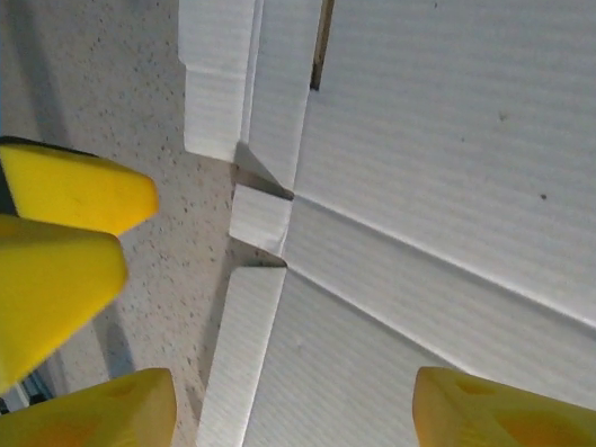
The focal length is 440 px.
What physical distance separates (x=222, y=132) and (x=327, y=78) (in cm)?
6.4

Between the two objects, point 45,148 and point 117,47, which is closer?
point 45,148

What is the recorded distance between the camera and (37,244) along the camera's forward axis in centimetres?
9.5

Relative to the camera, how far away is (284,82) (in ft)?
0.569

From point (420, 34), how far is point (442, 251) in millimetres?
66

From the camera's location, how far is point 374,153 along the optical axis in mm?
149

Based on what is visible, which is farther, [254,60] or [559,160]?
[254,60]

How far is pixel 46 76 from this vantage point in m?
0.350

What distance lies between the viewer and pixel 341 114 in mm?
156

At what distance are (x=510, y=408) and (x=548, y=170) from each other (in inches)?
2.68

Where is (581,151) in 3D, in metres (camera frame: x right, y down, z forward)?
(0.070, -0.018, 0.109)

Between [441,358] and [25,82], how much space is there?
0.419 m

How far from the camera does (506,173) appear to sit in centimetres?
12.1

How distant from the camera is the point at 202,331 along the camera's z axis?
0.233m

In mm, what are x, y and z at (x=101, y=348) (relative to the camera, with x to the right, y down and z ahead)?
(-150, 96, 332)

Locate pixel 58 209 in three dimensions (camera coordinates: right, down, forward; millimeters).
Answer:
(-97, -5, 174)

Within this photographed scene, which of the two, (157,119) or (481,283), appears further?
(157,119)

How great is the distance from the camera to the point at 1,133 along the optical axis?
45.7 cm

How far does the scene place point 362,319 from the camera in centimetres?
16.0

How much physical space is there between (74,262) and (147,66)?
0.174 m

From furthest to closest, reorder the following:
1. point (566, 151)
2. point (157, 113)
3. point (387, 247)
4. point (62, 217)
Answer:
point (157, 113) > point (62, 217) > point (387, 247) > point (566, 151)

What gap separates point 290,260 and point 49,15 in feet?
0.977

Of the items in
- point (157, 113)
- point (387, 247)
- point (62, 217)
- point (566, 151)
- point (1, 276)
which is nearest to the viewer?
point (1, 276)
